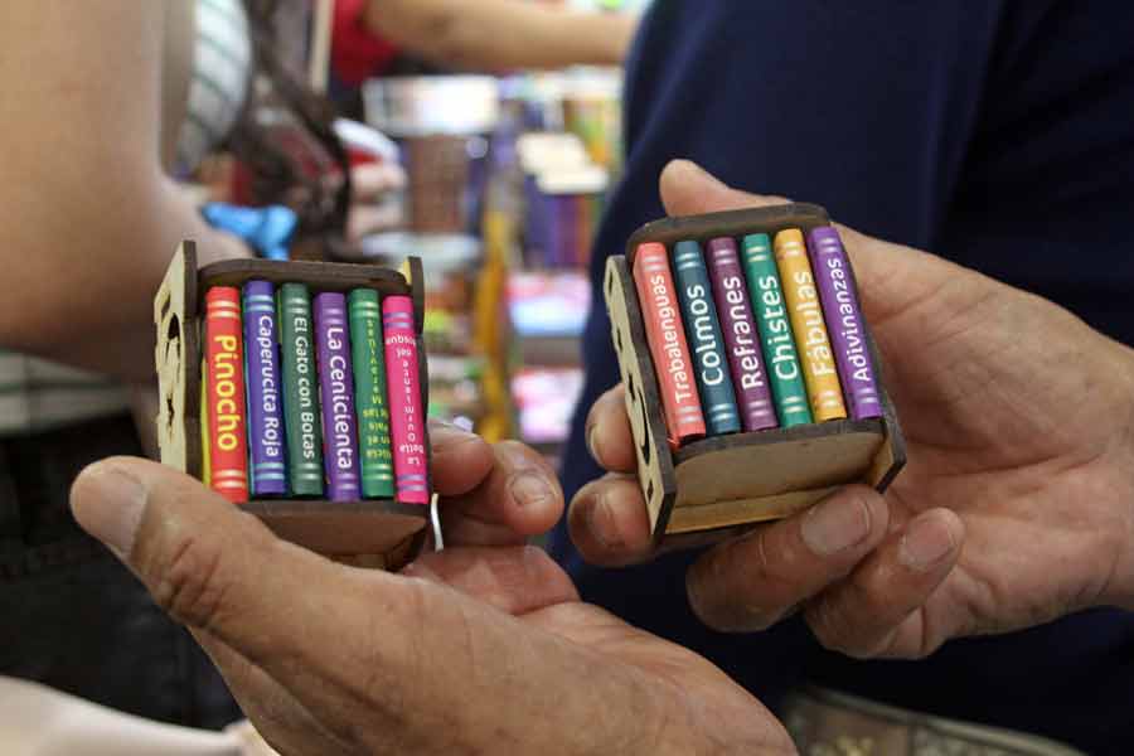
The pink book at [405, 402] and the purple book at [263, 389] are 3 cm apart.
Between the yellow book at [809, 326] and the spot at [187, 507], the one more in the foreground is the spot at [187, 507].
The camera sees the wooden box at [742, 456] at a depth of 37 cm.
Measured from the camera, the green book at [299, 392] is 36 cm away.
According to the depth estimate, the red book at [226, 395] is 35 cm from the camera.
